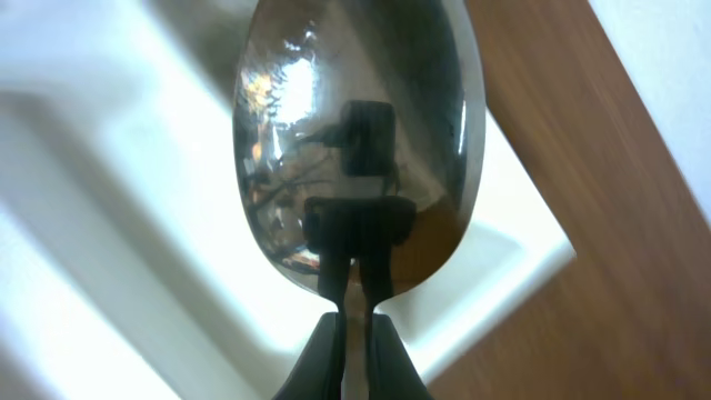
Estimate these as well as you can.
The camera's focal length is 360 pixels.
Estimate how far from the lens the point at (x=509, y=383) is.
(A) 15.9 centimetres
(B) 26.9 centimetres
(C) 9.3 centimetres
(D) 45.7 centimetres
B
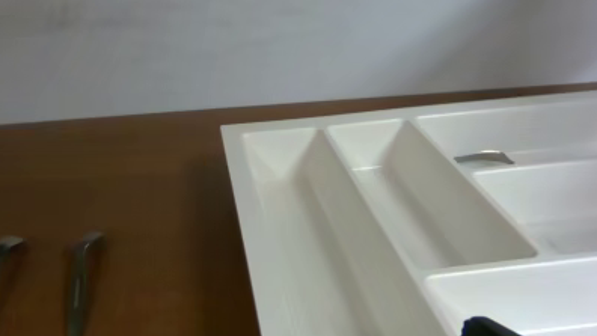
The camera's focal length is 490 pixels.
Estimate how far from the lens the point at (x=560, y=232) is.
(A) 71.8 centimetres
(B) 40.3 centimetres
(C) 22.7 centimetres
B
